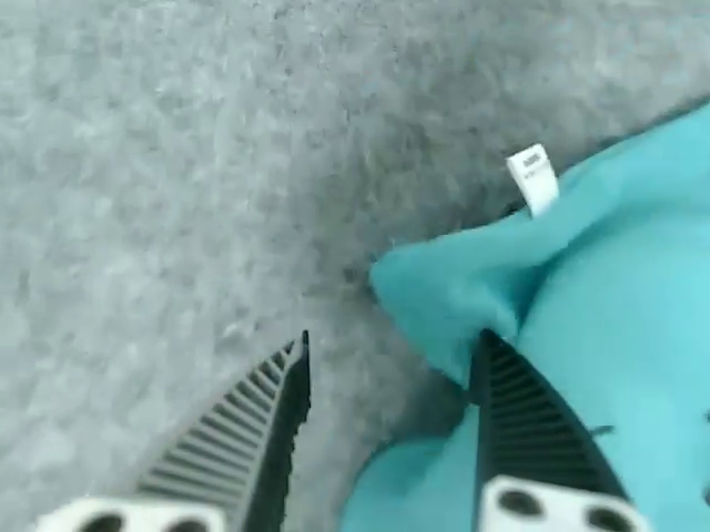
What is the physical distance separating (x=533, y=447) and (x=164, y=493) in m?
0.06

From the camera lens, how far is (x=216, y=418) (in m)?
0.10

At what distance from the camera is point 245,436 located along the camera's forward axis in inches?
3.65

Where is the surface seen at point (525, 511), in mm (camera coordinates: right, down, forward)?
(26, 36, 74)

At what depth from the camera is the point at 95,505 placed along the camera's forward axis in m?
0.07

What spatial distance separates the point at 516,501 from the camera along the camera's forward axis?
0.07m

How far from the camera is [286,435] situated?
106 mm

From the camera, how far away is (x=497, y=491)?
2.96 inches

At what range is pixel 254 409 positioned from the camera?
10.0 centimetres

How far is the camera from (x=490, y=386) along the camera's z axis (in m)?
0.11

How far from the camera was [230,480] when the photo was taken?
82 mm

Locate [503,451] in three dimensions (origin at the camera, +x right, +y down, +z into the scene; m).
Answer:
(0.027, 0.033, 0.088)

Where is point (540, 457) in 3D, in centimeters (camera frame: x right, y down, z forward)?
(3.3, 3.3, 8.6)

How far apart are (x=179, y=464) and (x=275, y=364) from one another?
35 mm
